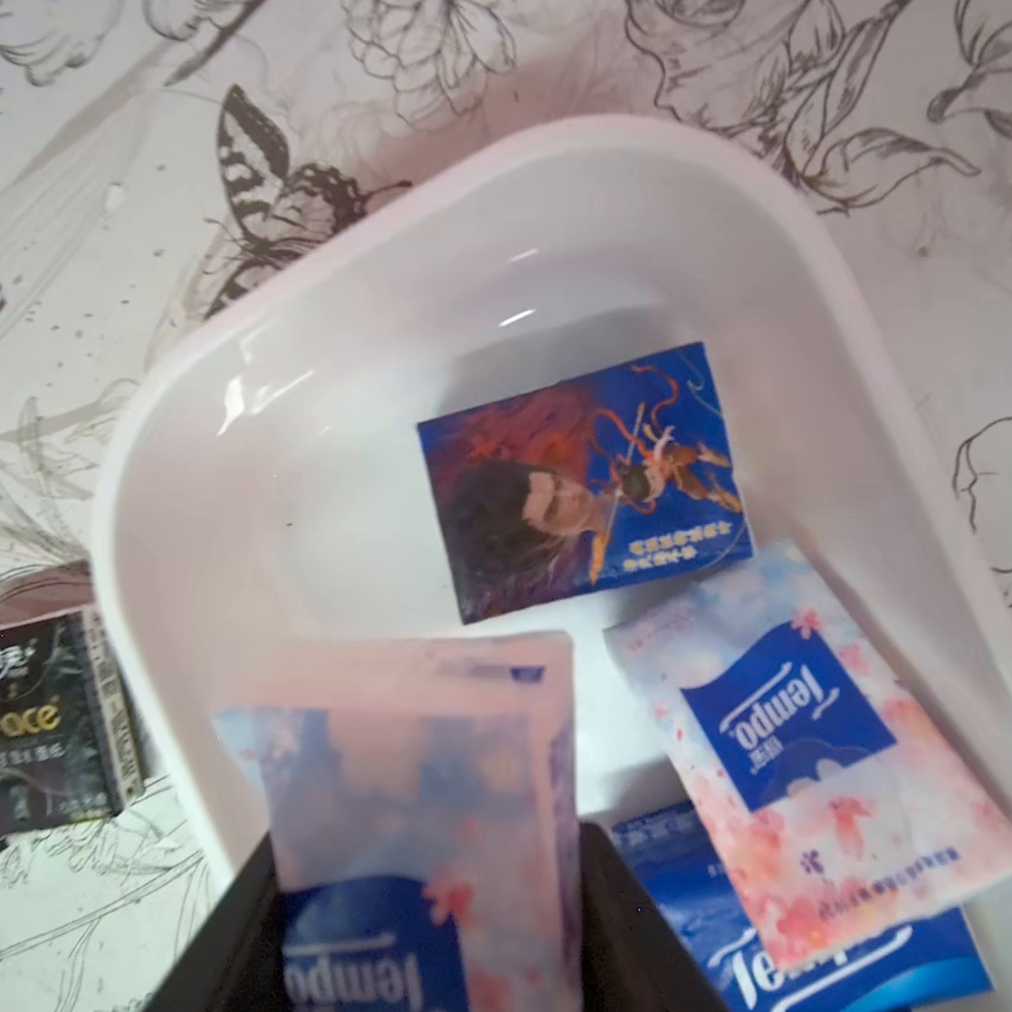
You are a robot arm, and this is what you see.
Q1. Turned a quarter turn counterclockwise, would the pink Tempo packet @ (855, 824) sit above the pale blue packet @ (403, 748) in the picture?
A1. Yes

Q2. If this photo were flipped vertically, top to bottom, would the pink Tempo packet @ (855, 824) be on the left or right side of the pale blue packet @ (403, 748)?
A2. Right

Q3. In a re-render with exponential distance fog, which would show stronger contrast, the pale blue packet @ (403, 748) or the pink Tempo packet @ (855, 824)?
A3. The pale blue packet

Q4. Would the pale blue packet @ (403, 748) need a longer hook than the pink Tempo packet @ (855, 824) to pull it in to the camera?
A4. No

